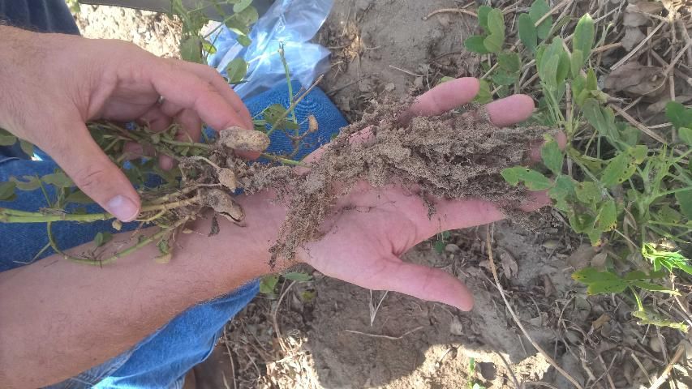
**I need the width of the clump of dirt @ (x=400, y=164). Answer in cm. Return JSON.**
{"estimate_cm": 7.9}

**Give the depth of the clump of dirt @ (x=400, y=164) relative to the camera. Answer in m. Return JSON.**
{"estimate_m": 0.375}

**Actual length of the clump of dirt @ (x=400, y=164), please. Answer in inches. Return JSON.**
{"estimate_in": 8.1}

